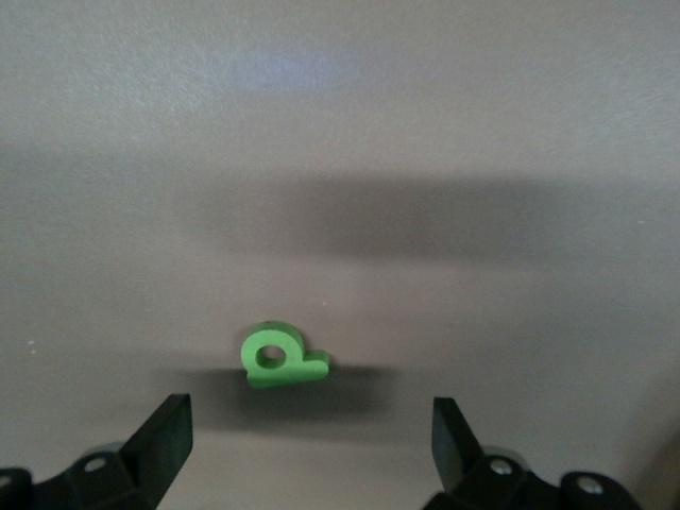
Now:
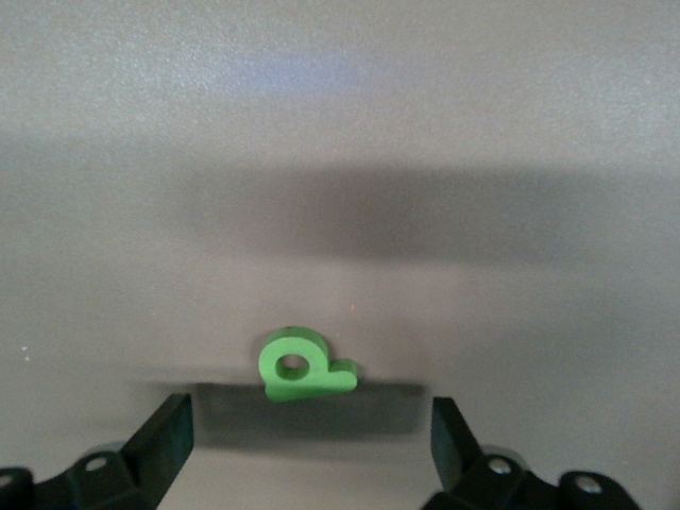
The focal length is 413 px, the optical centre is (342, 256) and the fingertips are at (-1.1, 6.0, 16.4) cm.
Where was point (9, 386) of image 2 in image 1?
[17, 377]
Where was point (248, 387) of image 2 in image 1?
[231, 374]
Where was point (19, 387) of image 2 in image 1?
[26, 378]
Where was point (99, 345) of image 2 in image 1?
[99, 339]
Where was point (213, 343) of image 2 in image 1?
[200, 336]
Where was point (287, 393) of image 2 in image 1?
[267, 380]
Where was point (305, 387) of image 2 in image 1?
[282, 375]
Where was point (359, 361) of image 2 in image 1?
[332, 352]
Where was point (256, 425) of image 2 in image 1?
[240, 409]
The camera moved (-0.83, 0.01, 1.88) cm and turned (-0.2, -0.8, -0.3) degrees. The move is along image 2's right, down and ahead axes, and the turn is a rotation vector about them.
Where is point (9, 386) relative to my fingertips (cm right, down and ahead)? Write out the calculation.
Match in image 1: (17, 377)
Lens distortion: small
With the camera's turn undone = (17, 377) rotated by (0.2, 0.8, 0.3) degrees = (26, 372)
Parallax in x = 26 - 9 = 17 px
Pixels from centre = 26 - 342 = -316 px
Depth = (focal length · move right - pixels from centre · move ahead) / parallax = (413 · (-0.83) - (-316) · 1.88) / 17 = (-342.79 - (-594.08)) / 17 = 251.29 / 17 = 14.8 cm
Right of the camera ≈ -12.1 cm
Down from the camera ≈ 4.7 cm
From the fingertips = (right, down, depth) - fingertips = (-12.1, 4.7, 14.8) - (-1.1, 6.0, 16.4) = (-11.0, -1.3, -1.6) cm
Between the fingers? no
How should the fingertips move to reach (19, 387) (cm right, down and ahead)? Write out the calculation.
Match in image 1: (26, 378)
Lens distortion: small
With the camera's turn undone = (26, 378) rotated by (0.2, 0.8, 0.3) degrees = (35, 374)
Parallax in x = 35 - 19 = 16 px
Pixels from centre = 35 - 342 = -307 px
Depth = (focal length · move right - pixels from centre · move ahead) / parallax = (413 · (-0.83) - (-307) · 1.88) / 16 = (-342.79 - (-577.16)) / 16 = 234.37 / 16 = 14.6 cm
Right of the camera ≈ -11.6 cm
Down from the camera ≈ 4.7 cm
From the fingertips = (right, down, depth) - fingertips = (-11.6, 4.7, 14.6) - (-1.1, 6.0, 16.4) = (-10.5, -1.3, -1.8) cm
Between the fingers? no
